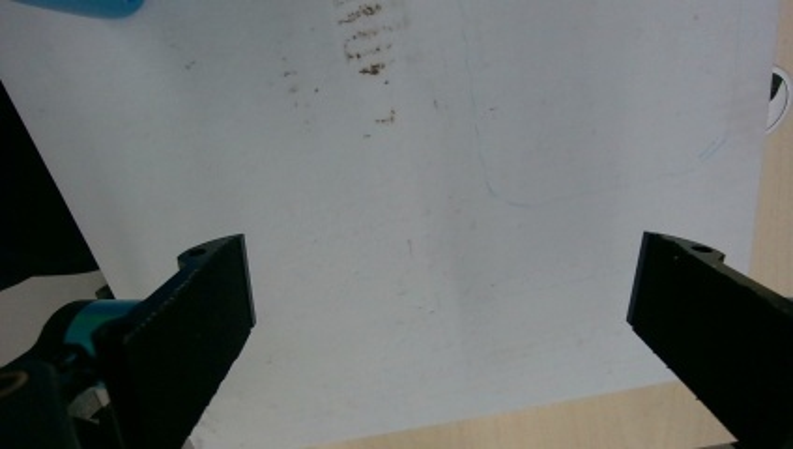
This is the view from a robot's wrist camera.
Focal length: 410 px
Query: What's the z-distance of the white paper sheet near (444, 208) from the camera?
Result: 30.1 cm
